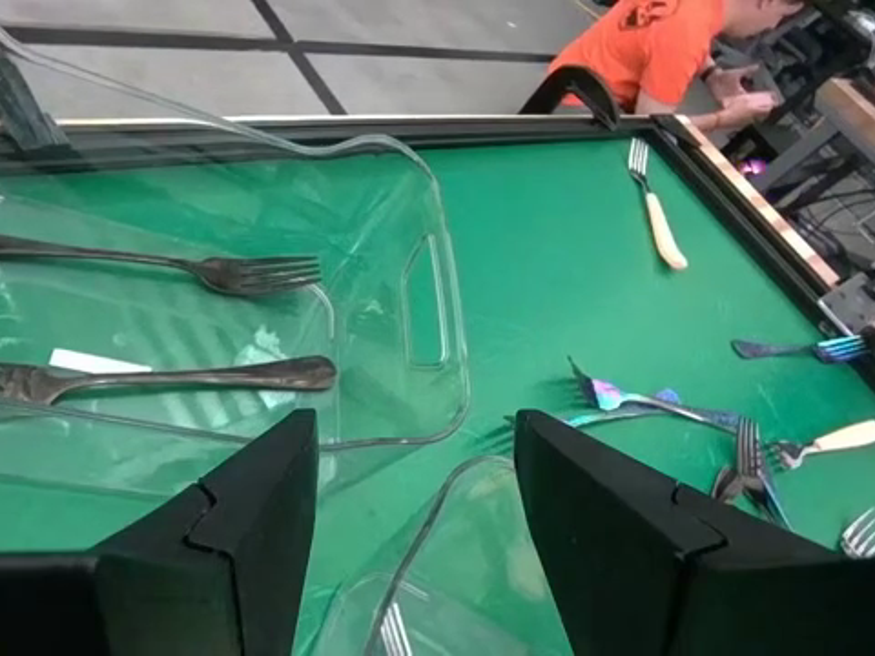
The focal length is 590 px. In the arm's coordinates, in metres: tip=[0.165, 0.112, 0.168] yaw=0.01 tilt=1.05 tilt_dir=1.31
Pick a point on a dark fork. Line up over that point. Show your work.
Dark fork: at (261, 276)
Where the gripper would land: (204, 618)
Error right in the image: about 0.001 m
Error up in the image: about 0.179 m
Image right, in the arm's axes = (cos(yaw), sin(yaw)) = (cos(0.01), sin(0.01)) = (1.000, 0.010)
Image up, in the arm's axes = (-sin(yaw), cos(yaw)) = (-0.010, 1.000)
Move = error right * image right + error up * image up = 0.001 * (1.000, 0.010) + 0.179 * (-0.010, 1.000) = (-0.001, 0.179) m
Goal = tip + move = (0.165, 0.112) + (-0.001, 0.179) = (0.164, 0.291) m
Length of the move = sqrt((-0.001)^2 + 0.179^2) = 0.179 m
Lined up before the move (within 0.02 m)? 0.179 >= 0.02, so no
